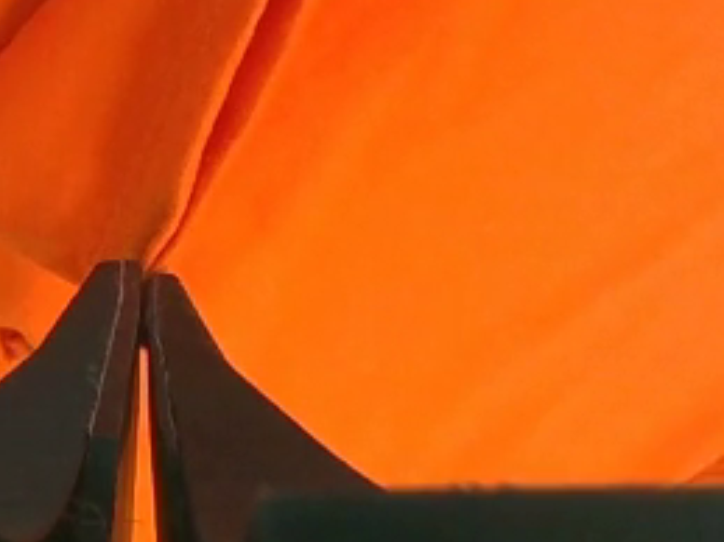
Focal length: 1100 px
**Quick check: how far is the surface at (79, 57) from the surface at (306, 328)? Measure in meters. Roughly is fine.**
A string stretched from the surface at (79, 57) to the surface at (306, 328) would measure 0.10 m.

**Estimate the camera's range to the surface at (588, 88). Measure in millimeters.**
The distance from the camera to the surface at (588, 88) is 255 mm.

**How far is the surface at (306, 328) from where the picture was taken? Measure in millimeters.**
Looking through the camera, the surface at (306, 328) is about 242 mm away.

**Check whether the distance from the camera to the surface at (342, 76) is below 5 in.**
No.

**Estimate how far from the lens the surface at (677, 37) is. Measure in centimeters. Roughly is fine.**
Looking through the camera, the surface at (677, 37) is about 26 cm away.

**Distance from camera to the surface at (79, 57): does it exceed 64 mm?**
Yes.

